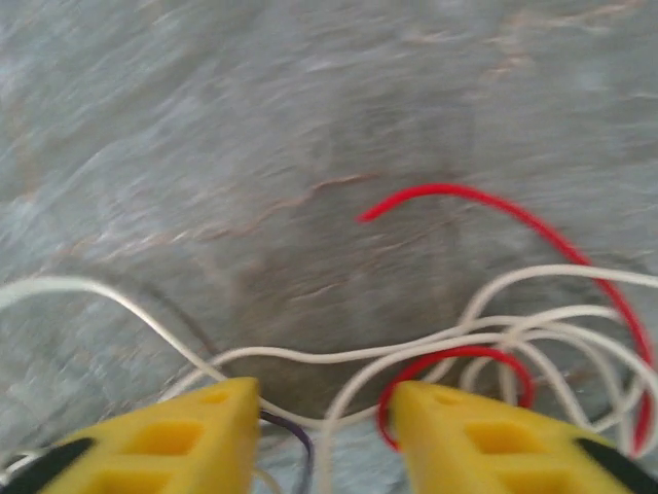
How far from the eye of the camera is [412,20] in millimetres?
74

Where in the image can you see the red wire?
(469,351)

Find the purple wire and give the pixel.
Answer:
[301, 436]

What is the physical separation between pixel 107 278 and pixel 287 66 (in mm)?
65

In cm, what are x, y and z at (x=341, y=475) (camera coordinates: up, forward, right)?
(-5.7, 9.7, 0.2)

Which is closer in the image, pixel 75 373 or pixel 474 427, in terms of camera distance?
pixel 474 427

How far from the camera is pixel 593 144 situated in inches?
2.92

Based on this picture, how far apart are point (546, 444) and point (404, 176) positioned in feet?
0.17

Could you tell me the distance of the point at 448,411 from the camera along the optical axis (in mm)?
73

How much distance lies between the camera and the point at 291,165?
0.274 ft

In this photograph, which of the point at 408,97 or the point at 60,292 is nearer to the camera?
the point at 408,97

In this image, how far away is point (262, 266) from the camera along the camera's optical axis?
0.292 feet

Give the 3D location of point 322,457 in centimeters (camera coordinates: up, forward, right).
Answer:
(-5.2, 9.7, -0.3)

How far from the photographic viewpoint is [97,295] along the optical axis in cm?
9.7

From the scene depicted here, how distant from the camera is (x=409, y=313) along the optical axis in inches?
3.40

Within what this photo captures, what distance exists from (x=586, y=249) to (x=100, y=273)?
4.22 inches

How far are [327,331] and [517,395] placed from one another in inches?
1.72

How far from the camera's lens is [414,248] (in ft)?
0.27
